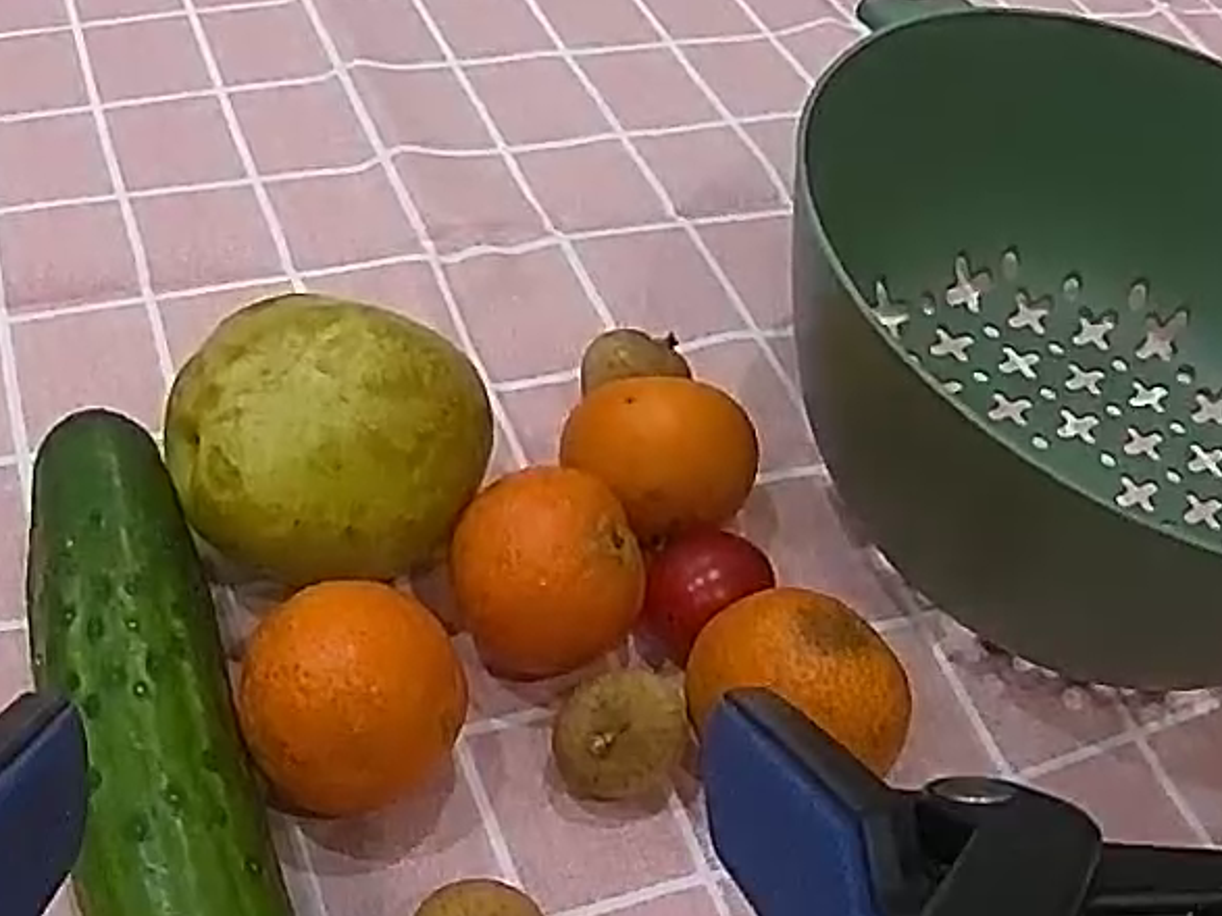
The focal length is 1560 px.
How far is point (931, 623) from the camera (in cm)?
35.4
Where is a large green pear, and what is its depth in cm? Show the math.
Pixel: (332, 438)
Edge pixels: (165, 457), (494, 420)
Size in the image = √((494 − 165)² + (457 − 420)²) = 331 px
Real size ≈ 7.0 cm
Depth = focal length × real size ÷ size in the image = 1560 × 7.0 ÷ 331 = 33.0 cm
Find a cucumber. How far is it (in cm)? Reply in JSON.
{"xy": [171, 777], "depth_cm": 27.3}
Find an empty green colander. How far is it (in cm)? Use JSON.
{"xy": [1160, 382], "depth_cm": 41.8}
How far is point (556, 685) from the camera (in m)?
0.34
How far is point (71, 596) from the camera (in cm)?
30.3
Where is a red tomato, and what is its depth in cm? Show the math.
Pixel: (706, 583)
Edge pixels: (642, 629), (746, 540)
Size in the image = √((746 − 642)² + (629 − 540)²) = 137 px
Real size ≈ 3.1 cm
Depth = focal length × real size ÷ size in the image = 1560 × 3.1 ÷ 137 = 35.3 cm
